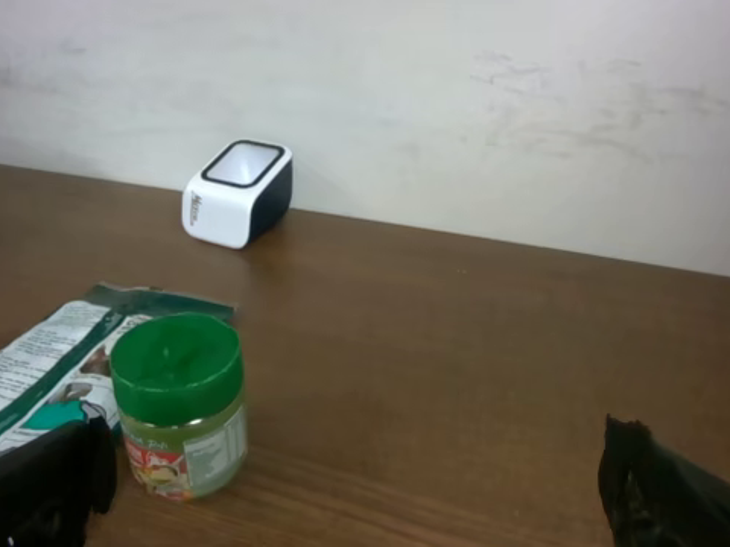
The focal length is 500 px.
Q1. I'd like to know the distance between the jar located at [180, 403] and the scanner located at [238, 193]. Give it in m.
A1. 0.330 metres

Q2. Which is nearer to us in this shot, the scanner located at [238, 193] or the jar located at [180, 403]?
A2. The jar

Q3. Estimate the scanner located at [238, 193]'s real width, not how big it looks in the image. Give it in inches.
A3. 4.9 inches

